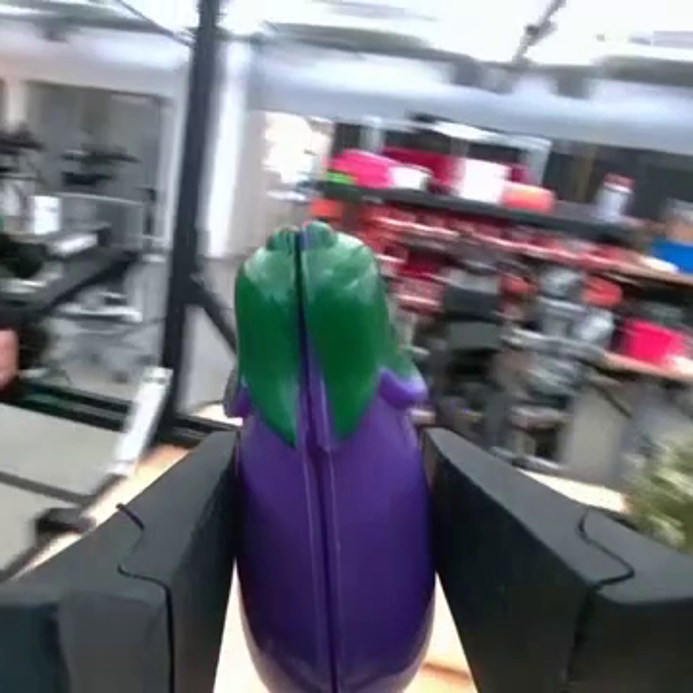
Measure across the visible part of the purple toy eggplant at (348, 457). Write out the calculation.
Actual size ≈ 2.6 cm
Edge pixels: (237, 462), (420, 454)
Apparent size = sqrt((420 - 237)^2 + (462 - 454)^2) = 183 px
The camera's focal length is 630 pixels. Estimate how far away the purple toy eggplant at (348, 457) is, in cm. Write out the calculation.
Distance from the camera = focal length * actual size / apparent size = 630 * 2.6 / 183 = 9.0 cm
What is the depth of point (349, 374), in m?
0.084
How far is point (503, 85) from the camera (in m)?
4.006
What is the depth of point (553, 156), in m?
3.631
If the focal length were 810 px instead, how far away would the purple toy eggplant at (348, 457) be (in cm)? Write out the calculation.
Distance from the camera = focal length * actual size / apparent size = 810 * 2.6 / 183 = 11.5 cm
